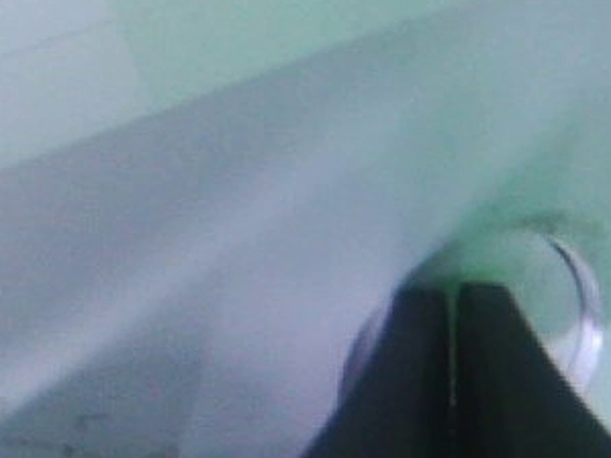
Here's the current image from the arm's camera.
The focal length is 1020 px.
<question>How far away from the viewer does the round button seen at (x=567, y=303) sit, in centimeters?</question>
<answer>About 12.4cm from the camera.</answer>
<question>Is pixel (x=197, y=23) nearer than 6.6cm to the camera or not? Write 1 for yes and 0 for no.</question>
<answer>0</answer>
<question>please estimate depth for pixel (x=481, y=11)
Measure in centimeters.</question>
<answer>Its depth is about 10.8cm.</answer>
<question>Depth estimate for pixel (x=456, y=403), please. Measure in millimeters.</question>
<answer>Estimated at 97mm.</answer>
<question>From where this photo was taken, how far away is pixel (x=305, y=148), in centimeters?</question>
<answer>Pixel (x=305, y=148) sits about 10.5cm away.</answer>
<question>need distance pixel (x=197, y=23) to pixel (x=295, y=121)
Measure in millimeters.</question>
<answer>Around 22mm.</answer>
